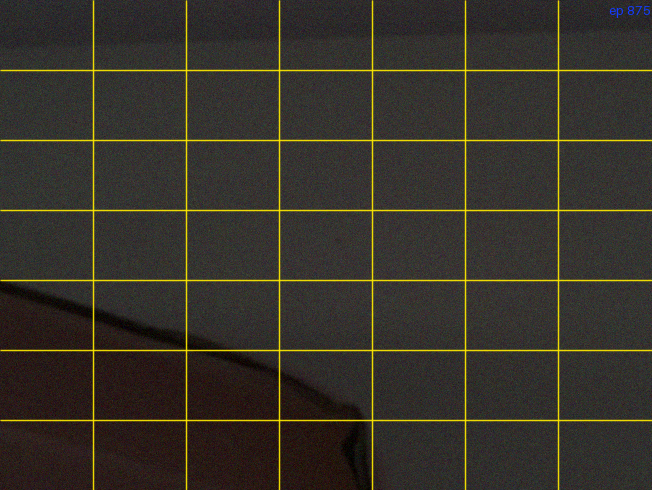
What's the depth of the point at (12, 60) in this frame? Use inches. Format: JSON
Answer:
{"result_in": 18.9}
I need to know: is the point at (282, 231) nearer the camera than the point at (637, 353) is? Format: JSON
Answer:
{"result": false}
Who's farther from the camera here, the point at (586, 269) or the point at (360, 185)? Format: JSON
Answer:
{"result": "point at (360, 185)"}
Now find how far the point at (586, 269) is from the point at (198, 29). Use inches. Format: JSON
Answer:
{"result_in": 11.9}
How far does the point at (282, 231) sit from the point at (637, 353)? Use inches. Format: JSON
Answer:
{"result_in": 5.7}
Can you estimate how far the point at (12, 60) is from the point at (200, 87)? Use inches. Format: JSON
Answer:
{"result_in": 4.5}
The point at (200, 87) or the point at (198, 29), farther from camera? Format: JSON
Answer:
{"result": "point at (198, 29)"}
